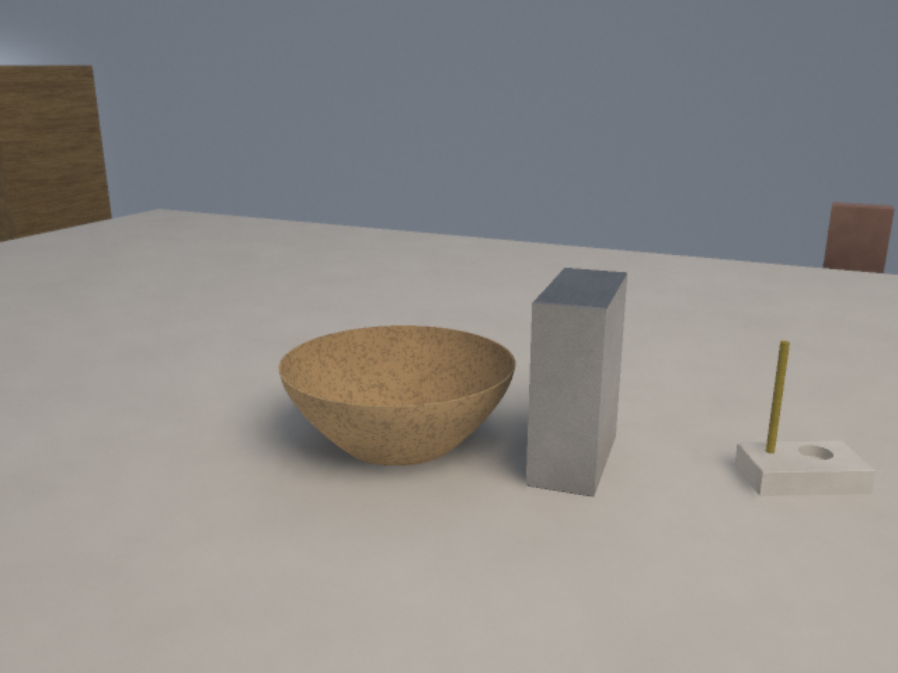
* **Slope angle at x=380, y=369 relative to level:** 54°
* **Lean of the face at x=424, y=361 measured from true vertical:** 33°
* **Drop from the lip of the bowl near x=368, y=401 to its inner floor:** 5.0 cm
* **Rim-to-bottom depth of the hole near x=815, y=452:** 0.7 cm
